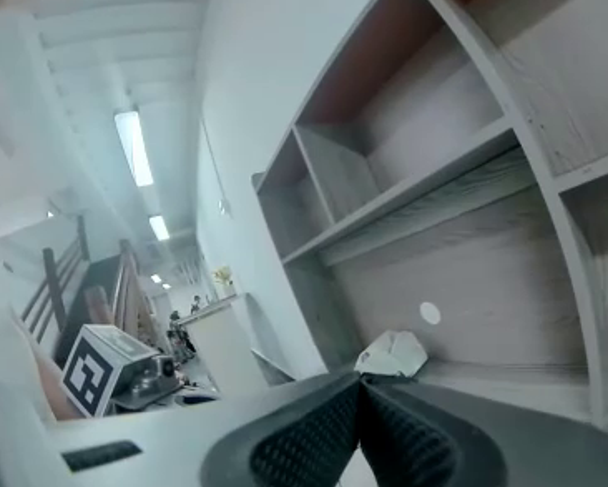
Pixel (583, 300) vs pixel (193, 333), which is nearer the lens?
Pixel (583, 300), by the look of it.

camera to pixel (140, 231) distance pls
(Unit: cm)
Estimated at 376.1cm.

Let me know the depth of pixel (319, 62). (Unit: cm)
About 53.6cm.

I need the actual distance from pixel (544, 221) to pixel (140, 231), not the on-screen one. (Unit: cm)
The distance is about 456.6cm.

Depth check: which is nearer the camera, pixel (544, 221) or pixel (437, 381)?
Pixel (544, 221) is closer to the camera.

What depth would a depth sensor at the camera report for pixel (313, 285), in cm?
Roughly 71.2cm from the viewpoint.

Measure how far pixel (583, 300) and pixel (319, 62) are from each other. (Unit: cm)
Straight line: 67.1cm.

